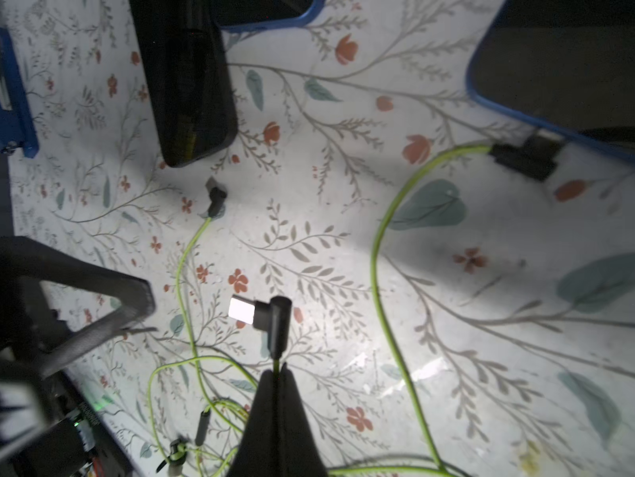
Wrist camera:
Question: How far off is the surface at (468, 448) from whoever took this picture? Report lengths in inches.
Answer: Roughly 5.3 inches.

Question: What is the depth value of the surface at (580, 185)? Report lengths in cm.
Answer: 10.7 centimetres or so.

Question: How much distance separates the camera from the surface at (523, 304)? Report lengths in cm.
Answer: Roughly 11.9 centimetres.

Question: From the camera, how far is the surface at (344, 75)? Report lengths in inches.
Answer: 5.2 inches.

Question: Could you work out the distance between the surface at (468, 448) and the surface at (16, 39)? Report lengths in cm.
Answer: Estimated: 54.7 centimetres.

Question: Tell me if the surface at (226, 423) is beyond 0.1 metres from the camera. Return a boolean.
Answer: True

